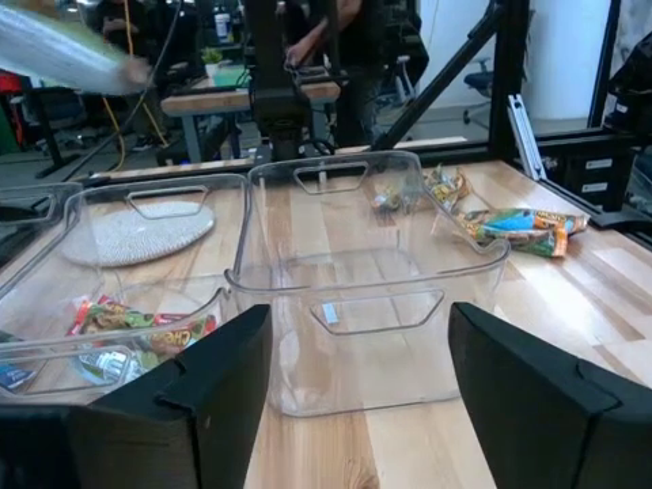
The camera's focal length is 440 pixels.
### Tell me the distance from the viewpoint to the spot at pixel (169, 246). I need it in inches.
21.4 inches

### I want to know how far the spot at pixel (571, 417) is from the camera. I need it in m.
0.062 meters

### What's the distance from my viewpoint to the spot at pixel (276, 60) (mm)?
606 millimeters

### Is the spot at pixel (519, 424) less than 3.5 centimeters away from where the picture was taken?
nope

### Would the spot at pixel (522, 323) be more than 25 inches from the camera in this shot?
nope

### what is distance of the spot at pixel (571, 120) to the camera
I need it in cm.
353.6 centimeters

